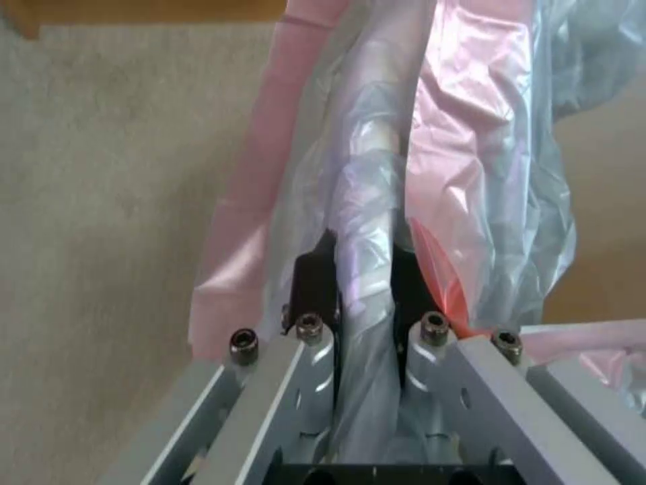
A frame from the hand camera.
> What is the distance between the camera and point (153, 241) (inches)? No need to be exact. Reply in plain English.
13 in.
> In this photo, does point (81, 248) lie less than 5.2 in from the point the shot was taken from? Return a boolean.
false
> Which is the more faraway one, point (94, 237) or point (201, 99)? Reply in plain English.
I think point (201, 99).
> What's the depth of point (196, 188) in this frame (inches)? No need to be exact. Reply in plain English.
It's 14 in away.
> I'm trying to tell which is farther from the camera, point (210, 56) or point (107, 241). Reply in plain English.
It's point (210, 56).
> Estimate the true distance between point (201, 99) and point (210, 56). Answer in inches. No need to be exact. Reply in plain English.
Roughly 2 in in a straight line.
